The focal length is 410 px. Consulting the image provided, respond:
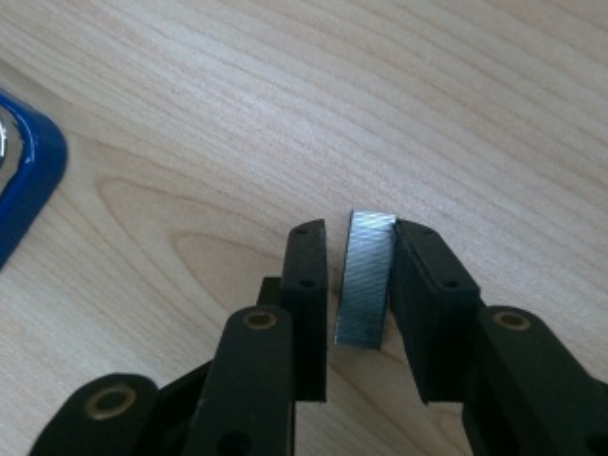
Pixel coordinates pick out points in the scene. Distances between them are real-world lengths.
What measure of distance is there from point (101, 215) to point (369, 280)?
0.082m

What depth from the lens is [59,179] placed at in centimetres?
12.6

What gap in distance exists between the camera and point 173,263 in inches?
4.76

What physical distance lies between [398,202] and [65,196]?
0.322 ft

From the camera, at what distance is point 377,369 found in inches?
4.42

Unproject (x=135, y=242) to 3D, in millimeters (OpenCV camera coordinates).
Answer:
(-49, 4, 123)

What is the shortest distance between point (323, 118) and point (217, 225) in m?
0.043

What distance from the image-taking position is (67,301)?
123 mm

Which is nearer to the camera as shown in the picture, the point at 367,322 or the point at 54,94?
the point at 367,322

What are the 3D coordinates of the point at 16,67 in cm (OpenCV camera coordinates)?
(-8.9, -5.0, 13.1)

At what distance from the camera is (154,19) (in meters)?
0.127

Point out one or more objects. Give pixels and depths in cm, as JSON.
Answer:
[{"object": "ridged silver metal strip", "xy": [365, 280], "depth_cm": 9.5}]

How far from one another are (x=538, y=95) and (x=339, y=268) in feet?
0.244

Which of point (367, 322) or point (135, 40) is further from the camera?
point (135, 40)

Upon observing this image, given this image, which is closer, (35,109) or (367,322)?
(367,322)

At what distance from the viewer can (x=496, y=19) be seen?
11.6 cm

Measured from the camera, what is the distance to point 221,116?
0.402ft

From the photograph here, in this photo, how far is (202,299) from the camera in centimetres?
11.9
